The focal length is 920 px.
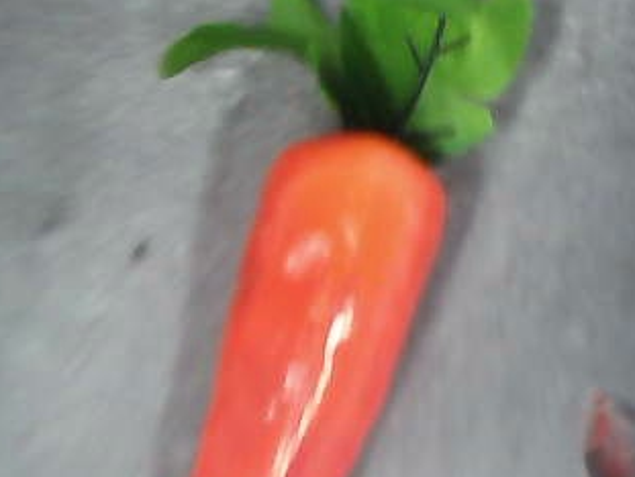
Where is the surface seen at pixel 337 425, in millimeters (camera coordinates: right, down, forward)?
(4, 38, 187)

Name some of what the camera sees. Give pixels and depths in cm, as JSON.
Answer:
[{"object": "carrot", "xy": [307, 365], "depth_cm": 18.3}]

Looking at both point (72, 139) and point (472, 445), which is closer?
point (472, 445)

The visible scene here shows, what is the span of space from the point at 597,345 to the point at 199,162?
10.3cm

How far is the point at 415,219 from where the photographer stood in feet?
0.617

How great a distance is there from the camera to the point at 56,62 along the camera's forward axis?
235mm

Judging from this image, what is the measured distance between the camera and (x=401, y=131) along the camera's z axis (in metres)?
0.202

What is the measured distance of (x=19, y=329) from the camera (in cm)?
22.4

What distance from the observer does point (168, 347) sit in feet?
0.722

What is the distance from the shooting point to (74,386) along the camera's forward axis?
22.1 cm

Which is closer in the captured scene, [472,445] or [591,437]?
[591,437]

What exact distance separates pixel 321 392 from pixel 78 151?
9.4 cm

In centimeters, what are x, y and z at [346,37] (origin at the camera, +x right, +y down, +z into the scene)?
(0.6, -4.4, 20.2)

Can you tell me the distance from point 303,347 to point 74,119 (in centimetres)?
9.3

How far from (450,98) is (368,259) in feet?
0.137

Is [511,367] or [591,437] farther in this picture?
[511,367]

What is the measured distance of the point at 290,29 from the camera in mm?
208

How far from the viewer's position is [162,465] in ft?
0.707
